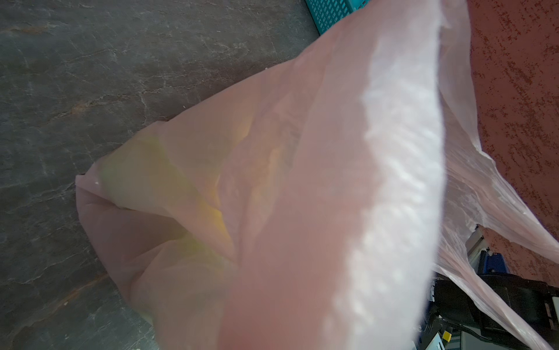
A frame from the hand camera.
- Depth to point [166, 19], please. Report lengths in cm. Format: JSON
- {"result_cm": 30.2}
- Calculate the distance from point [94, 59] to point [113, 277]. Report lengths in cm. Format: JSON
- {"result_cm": 24.1}
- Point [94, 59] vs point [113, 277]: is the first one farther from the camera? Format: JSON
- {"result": true}
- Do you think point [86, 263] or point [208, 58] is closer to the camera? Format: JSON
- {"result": "point [86, 263]"}
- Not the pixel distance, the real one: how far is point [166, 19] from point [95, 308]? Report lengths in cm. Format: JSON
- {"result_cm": 35.8}
